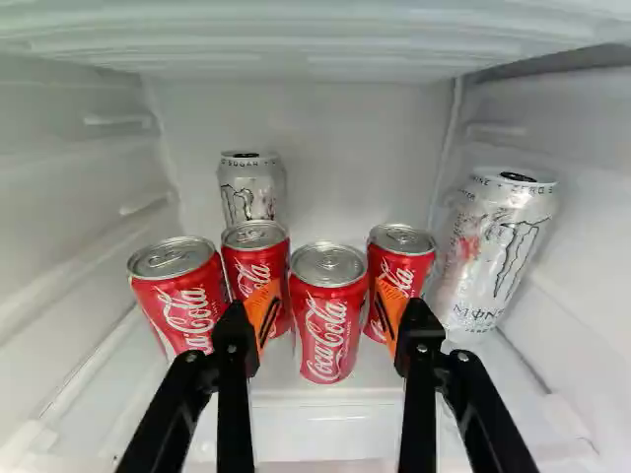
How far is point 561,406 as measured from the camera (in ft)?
0.56

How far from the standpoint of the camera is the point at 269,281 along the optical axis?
0.570 ft

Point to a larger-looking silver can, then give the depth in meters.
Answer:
(498,251), 0.170 meters

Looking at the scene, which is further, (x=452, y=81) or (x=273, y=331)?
(x=452, y=81)

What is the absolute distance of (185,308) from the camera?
15.4cm

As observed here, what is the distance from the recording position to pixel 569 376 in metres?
0.17

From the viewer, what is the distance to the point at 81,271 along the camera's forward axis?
0.20 metres

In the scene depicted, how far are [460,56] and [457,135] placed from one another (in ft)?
0.56

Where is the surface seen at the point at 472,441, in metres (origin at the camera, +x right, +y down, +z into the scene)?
(0.061, 0.080, 0.095)

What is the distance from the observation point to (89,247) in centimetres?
20.4

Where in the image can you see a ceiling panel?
[315,44]

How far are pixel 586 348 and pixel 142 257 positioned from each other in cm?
31.3

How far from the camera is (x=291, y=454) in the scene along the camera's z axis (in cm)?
15.6

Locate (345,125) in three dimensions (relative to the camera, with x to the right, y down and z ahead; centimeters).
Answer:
(2.5, -15.4, 29.5)

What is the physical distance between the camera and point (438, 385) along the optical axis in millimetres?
112

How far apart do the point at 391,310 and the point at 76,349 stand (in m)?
0.26

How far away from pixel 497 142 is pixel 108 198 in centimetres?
39.0

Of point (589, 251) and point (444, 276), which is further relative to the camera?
point (444, 276)

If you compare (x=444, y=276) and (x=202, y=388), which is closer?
(x=202, y=388)
